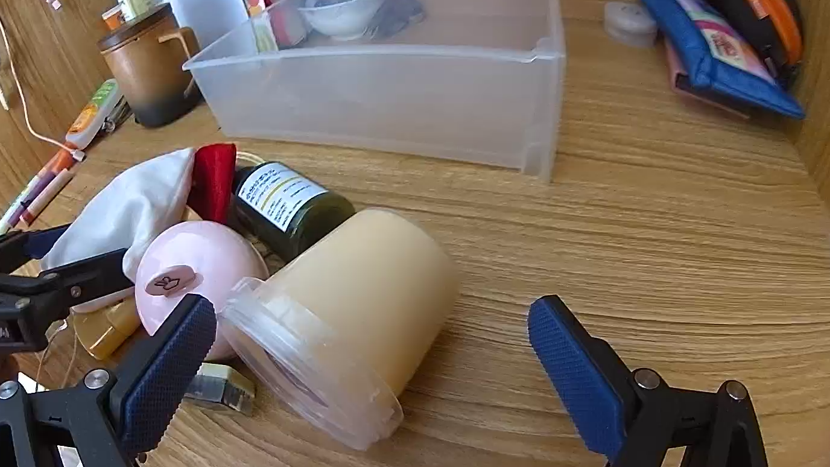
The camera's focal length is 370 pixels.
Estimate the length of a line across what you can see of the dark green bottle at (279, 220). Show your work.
Actual size: about 3.9 cm
Edges: (265, 246), (304, 176)
Apparent size = sqrt((304 - 265)^2 + (246 - 176)^2) = 80 px
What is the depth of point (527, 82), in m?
0.156
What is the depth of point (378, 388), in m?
0.093
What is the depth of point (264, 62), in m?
0.214
